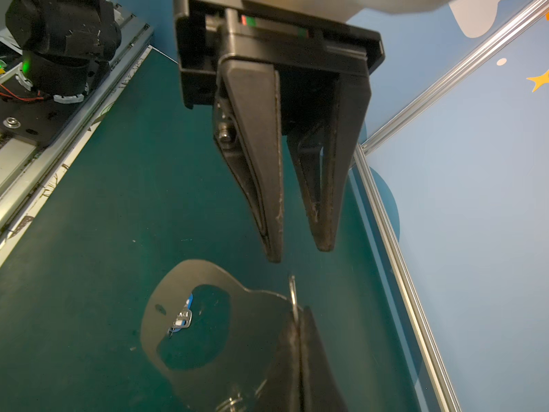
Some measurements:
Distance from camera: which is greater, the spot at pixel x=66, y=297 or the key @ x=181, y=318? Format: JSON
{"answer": "key @ x=181, y=318"}

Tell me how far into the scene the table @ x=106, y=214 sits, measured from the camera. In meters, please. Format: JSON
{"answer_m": 0.323}

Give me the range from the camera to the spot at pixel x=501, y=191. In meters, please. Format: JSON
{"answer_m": 0.489}

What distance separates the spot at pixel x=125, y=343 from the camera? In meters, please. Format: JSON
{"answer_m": 0.276}

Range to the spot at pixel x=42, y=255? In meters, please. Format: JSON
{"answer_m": 0.270}

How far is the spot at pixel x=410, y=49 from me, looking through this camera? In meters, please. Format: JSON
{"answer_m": 0.606}

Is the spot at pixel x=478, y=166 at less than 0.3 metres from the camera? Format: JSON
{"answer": false}

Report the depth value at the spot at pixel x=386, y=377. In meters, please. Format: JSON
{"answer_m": 0.483}

